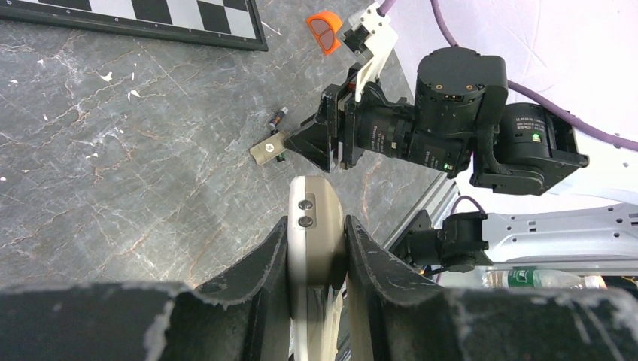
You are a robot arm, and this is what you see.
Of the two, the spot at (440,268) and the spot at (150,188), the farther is the spot at (440,268).
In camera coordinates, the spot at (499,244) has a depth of 46.6 centimeters.
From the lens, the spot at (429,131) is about 29.4 centimeters away.
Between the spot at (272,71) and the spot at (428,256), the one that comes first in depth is the spot at (272,71).
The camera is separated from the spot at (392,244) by 56.7 centimeters.
